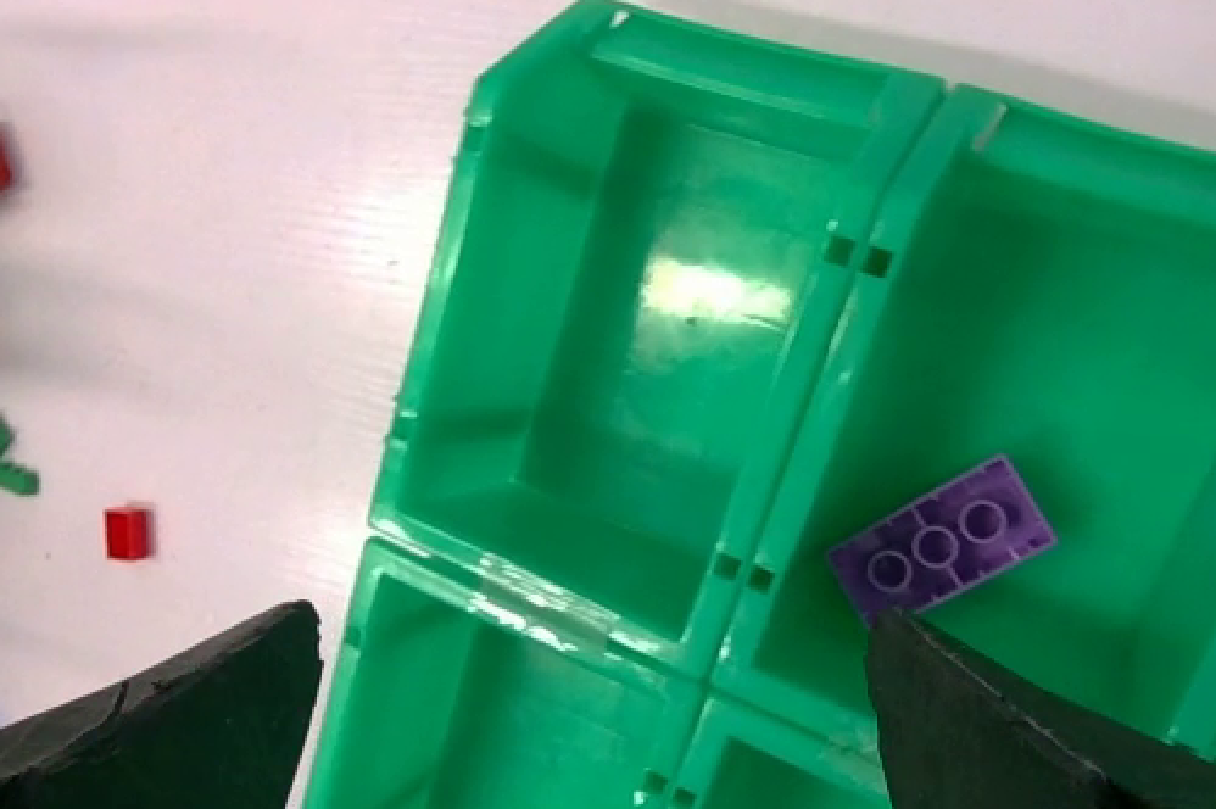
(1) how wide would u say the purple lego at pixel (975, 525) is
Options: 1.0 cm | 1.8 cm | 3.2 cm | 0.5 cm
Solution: 3.2 cm
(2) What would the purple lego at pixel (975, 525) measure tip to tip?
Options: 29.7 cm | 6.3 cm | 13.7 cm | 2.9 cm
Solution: 6.3 cm
